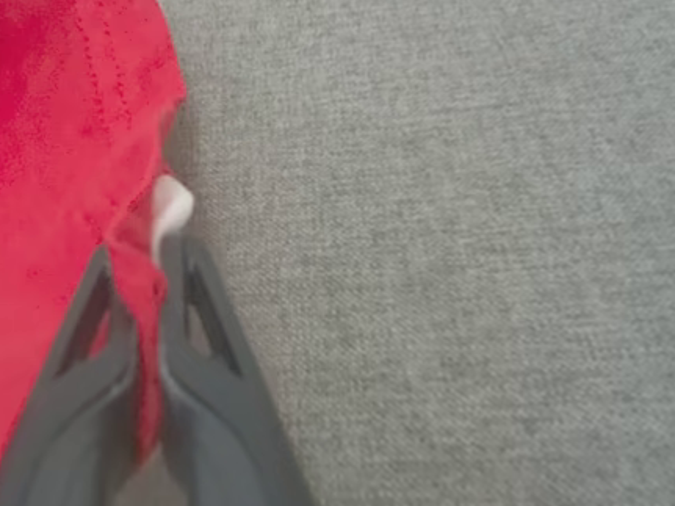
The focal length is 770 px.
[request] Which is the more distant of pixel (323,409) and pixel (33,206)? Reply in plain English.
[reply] The more distant is pixel (33,206).
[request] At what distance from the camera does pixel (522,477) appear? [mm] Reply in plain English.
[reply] It's about 114 mm away.
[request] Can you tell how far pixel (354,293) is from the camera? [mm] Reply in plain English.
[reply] 135 mm, roughly.
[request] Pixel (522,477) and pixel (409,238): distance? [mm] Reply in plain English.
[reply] Somewhere around 45 mm.
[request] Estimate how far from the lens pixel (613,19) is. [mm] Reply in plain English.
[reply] The depth is 176 mm.
